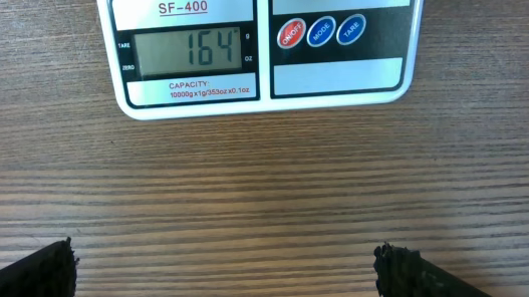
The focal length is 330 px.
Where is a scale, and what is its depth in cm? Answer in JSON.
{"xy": [263, 77], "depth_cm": 16.3}
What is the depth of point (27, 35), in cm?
17.2
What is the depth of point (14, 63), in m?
0.18
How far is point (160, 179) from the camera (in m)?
0.20
